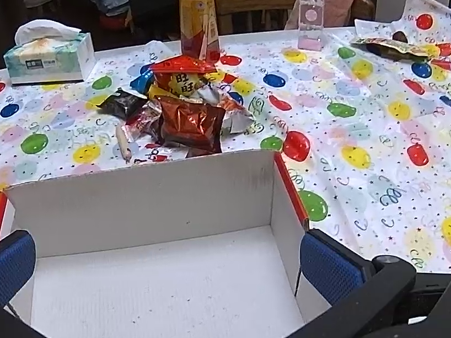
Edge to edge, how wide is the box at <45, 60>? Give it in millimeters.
85 mm.
